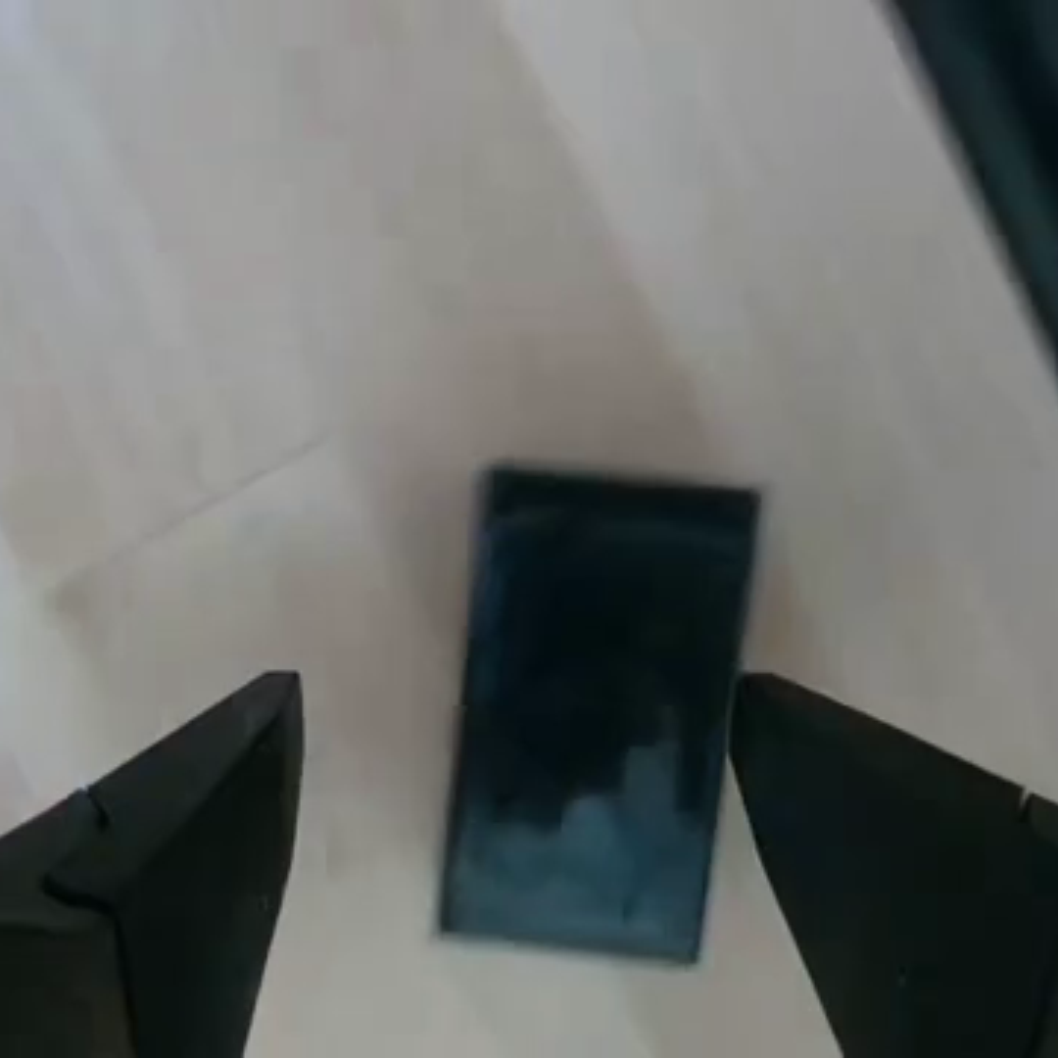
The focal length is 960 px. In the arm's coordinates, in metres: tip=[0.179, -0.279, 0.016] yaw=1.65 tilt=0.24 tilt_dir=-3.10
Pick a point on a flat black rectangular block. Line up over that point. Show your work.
Flat black rectangular block: pixel (598, 706)
Going straight down, the gripper lands at: (509, 685)
Offset right in the picture ≈ 0.011 m
Offset up in the picture ≈ -0.002 m
Picture right, in the arm's axes = (cos(yaw), sin(yaw)) = (cos(1.65), sin(1.65)) = (-0.079, 0.997)
Picture up, in the arm's axes = (-sin(yaw), cos(yaw)) = (-0.997, -0.079)
Move = offset right × picture right + offset up × picture up = 0.011 × (-0.079, 0.997) + (-0.002) × (-0.997, -0.079) = (0.001, 0.011) m
New position = tip + move = (0.179, -0.279) + (0.001, 0.011) = (0.180, -0.268) m
Distance to move = √(0.001² + 0.011²) = 0.011 m
Lined up before the move (within 0.02 m)? 0.011 < 0.02, so yes
